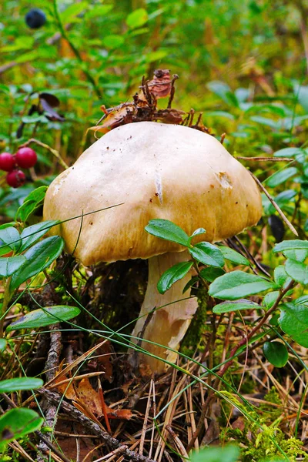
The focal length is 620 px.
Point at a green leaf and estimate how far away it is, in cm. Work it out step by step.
Pixel: (45, 317)
Edges: (7, 327), (78, 309)
Apparent size = sqrt((78 - 7)**2 + (327 - 309)**2) = 73 px
True size ~ 2.4 cm
Depth = focal length * true size / apparent size = 620 * 2.4 / 73 = 20.4 cm
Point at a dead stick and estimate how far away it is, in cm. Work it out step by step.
Pixel: (275, 205)
Edges: (250, 172), (297, 235)
Apparent size = sqrt((297 - 250)**2 + (235 - 172)**2) = 79 px
True size ~ 3.0 cm
Depth = focal length * true size / apparent size = 620 * 3.0 / 79 = 23.5 cm
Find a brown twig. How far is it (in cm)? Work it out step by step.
Pixel: (50, 376)
Edges: (38, 459), (56, 325)
Apparent size = sqrt((56 - 38)**2 + (459 - 325)**2) = 135 px
True size ~ 4.8 cm
Depth = focal length * true size / apparent size = 620 * 4.8 / 135 = 22.0 cm
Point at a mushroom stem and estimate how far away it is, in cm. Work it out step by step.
Pixel: (166, 316)
Edges: (159, 371), (172, 252)
Apparent size = sqrt((172 - 159)**2 + (371 - 252)**2) = 120 px
True size ~ 4.6 cm
Depth = focal length * true size / apparent size = 620 * 4.6 / 120 = 23.8 cm
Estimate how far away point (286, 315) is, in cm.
18.4
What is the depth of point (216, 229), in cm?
21.6
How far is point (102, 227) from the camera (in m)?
0.207
